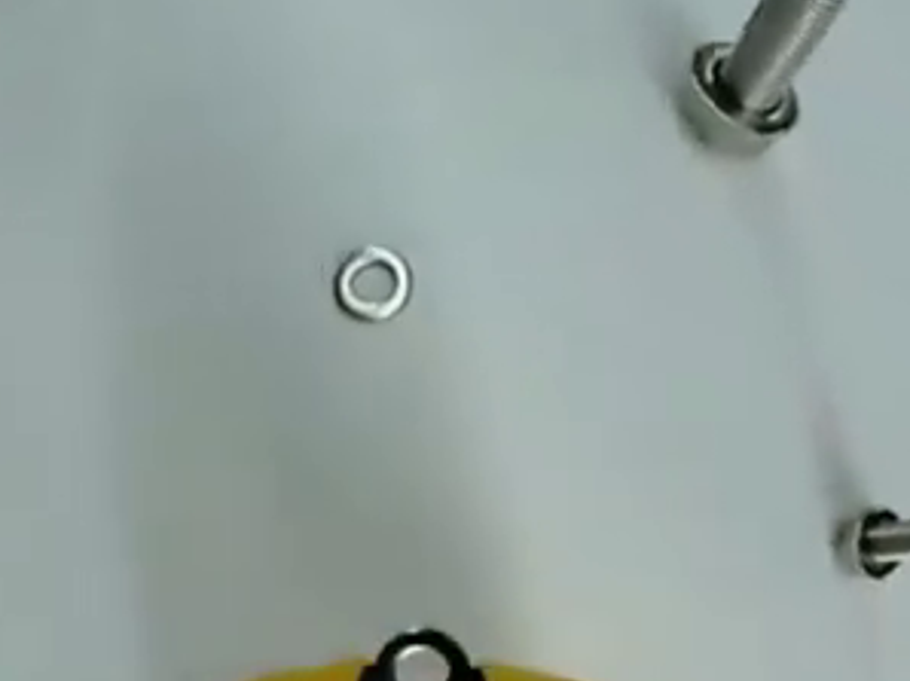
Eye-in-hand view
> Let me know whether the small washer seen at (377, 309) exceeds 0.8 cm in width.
yes
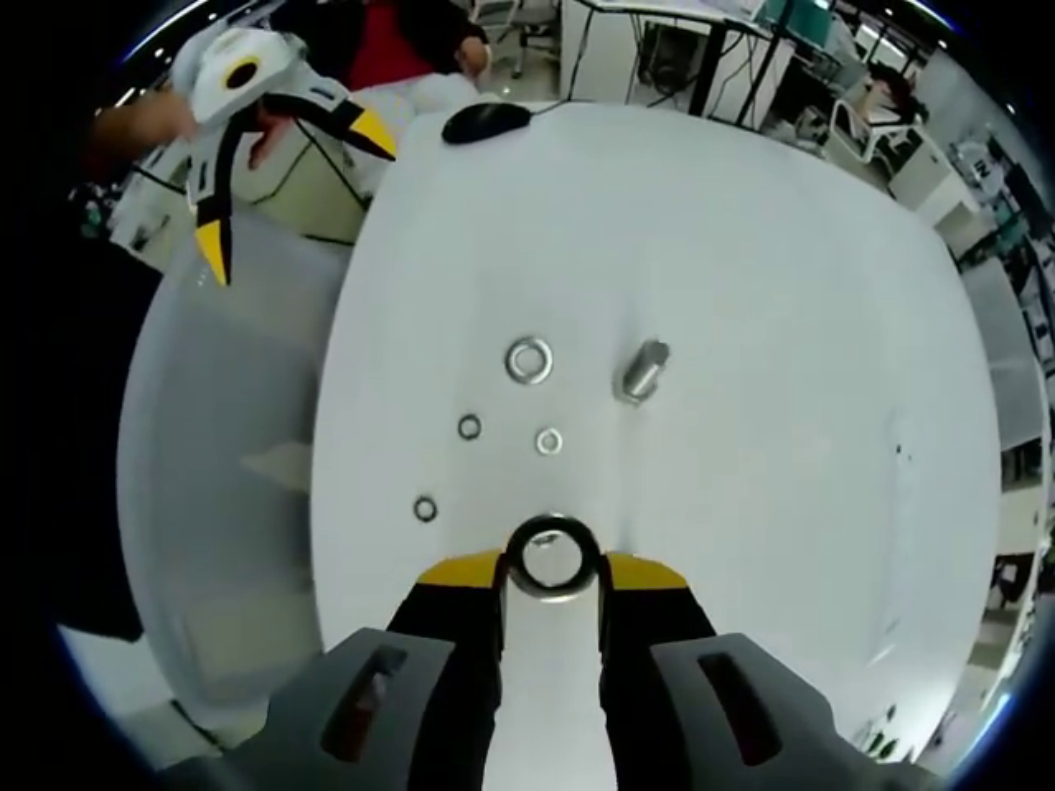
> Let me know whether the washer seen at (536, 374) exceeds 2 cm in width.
yes
